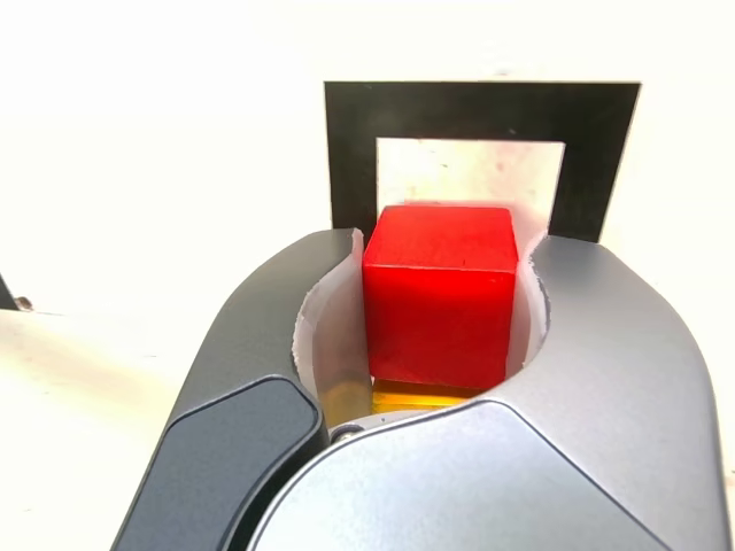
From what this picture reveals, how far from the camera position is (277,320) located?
0.086 metres

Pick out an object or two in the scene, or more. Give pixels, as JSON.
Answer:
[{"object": "yellow cube", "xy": [414, 397]}, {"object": "red cube", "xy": [439, 293]}]

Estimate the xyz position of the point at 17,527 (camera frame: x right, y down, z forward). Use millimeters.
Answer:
(-281, 204, 362)

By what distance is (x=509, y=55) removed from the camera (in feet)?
0.442

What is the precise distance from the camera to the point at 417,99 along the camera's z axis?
14.6 cm

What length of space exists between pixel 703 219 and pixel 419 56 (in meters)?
0.109

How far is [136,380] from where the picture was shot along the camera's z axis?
24.2 centimetres

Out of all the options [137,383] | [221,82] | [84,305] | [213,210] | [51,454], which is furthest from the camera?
[51,454]

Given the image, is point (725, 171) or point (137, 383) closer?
point (725, 171)

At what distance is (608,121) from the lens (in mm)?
139

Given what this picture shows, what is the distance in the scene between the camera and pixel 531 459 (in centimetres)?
5.5

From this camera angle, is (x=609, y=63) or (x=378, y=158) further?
(x=378, y=158)

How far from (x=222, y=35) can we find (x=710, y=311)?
0.652 feet

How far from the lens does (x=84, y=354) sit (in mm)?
239

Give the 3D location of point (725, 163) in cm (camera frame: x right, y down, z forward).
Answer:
(11.3, -3.5, 13.9)

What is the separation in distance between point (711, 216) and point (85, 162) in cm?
23.2

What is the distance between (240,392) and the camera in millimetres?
72

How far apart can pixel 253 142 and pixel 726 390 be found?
211 mm
